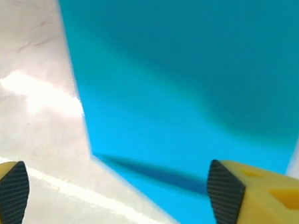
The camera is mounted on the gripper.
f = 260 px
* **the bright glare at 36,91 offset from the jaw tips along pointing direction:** 0.056 metres
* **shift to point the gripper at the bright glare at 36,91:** Left: 0.043 metres / up: 0.002 metres
